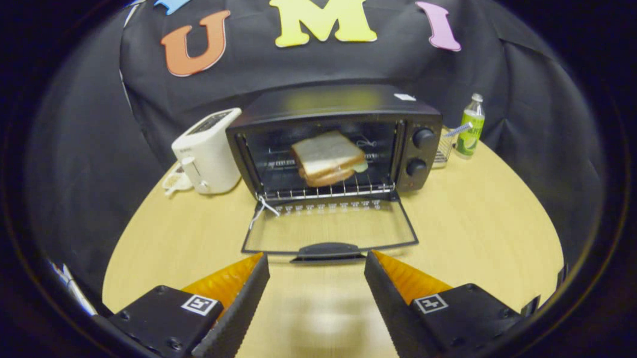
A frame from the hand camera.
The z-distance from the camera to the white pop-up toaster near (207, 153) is 31.9 cm.
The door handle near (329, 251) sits 25.5 cm from the camera.
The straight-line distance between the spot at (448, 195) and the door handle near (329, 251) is 27.0 cm.
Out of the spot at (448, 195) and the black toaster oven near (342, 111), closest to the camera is the black toaster oven near (342, 111).
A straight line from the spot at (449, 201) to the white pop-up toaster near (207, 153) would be 47.8 cm long.
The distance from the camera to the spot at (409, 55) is 47.8 cm.
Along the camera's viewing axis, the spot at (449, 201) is 31.5 cm out.
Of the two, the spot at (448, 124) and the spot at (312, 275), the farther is the spot at (448, 124).
